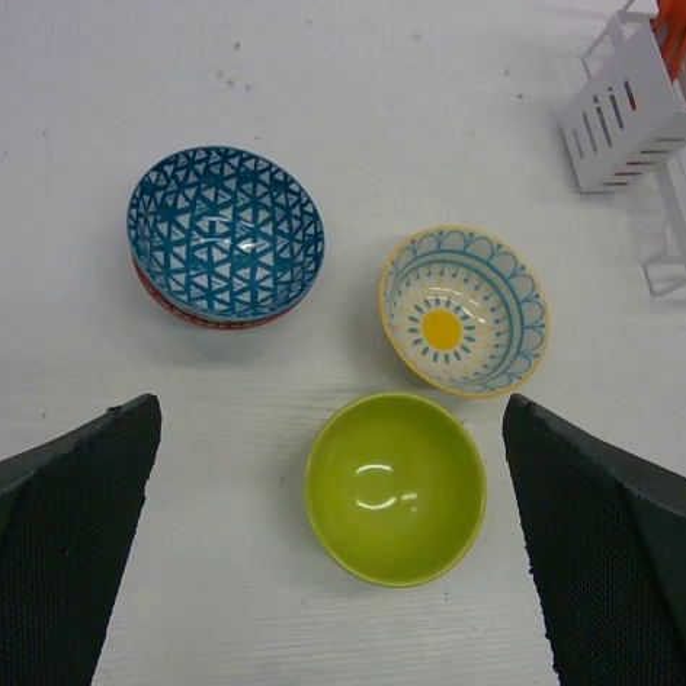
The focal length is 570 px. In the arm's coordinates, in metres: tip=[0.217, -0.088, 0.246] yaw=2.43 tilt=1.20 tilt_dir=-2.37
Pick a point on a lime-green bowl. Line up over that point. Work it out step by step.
Lime-green bowl: at (394, 474)
Going straight down, the gripper lands at: (260, 502)
Gap right in the image: about 0.086 m
Gap up in the image: about 0.017 m
Image right, in the arm's axes = (cos(yaw), sin(yaw)) = (cos(2.43), sin(2.43)) = (-0.757, 0.653)
Image up, in the arm's axes = (-sin(yaw), cos(yaw)) = (-0.653, -0.757)
Move = gap right * image right + gap up * image up = 0.086 * (-0.757, 0.653) + 0.017 * (-0.653, -0.757) = (-0.076, 0.043) m
Target = tip + move = (0.217, -0.088) + (-0.076, 0.043) = (0.141, -0.045) m
Distance to move = sqrt((-0.076)^2 + 0.043^2) = 0.087 m
Already lined up (within 0.02 m)? 0.087 >= 0.02, so no
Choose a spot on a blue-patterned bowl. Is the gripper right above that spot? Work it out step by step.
Blue-patterned bowl: at (226, 234)
Going straight down, the gripper lands at: (260, 502)
Gap right in the image: about -0.035 m
Gap up in the image: about 0.173 m
Image right, in the arm's axes = (cos(yaw), sin(yaw)) = (cos(2.43), sin(2.43)) = (-0.757, 0.653)
Image up, in the arm's axes = (-sin(yaw), cos(yaw)) = (-0.653, -0.757)
Move = gap right * image right + gap up * image up = -0.035 * (-0.757, 0.653) + 0.173 * (-0.653, -0.757) = (-0.086, -0.154) m
Target = tip + move = (0.217, -0.088) + (-0.086, -0.154) = (0.131, -0.242) m
Distance to move = sqrt((-0.086)^2 + (-0.154)^2) = 0.176 m
Lined up (within 0.02 m)? 0.176 >= 0.02, so no
